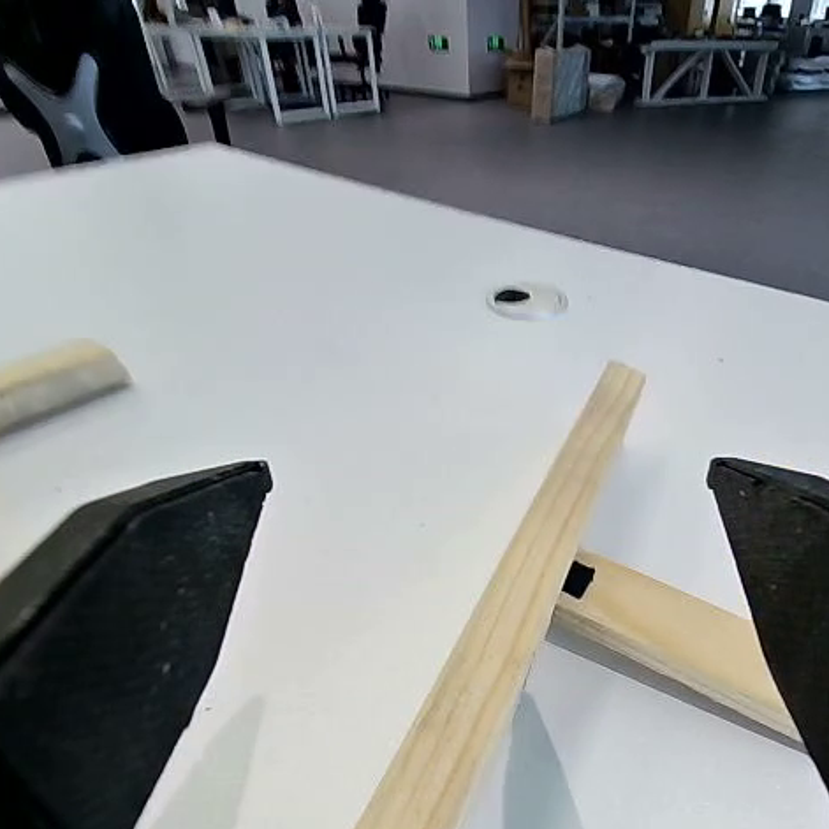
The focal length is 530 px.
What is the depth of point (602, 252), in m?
0.459
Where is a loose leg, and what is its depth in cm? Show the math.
Position in the image: (509, 634)
Endpoints: (479, 600), (545, 636)
Size in pixels = √((545 − 479)² + (636 − 600)²) = 75 px
Actual size ≈ 2.0 cm
Depth = focal length × actual size ÷ size in pixels = 530 × 2.0 ÷ 75 = 14.1 cm
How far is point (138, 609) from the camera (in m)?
0.067
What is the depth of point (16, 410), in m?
0.268
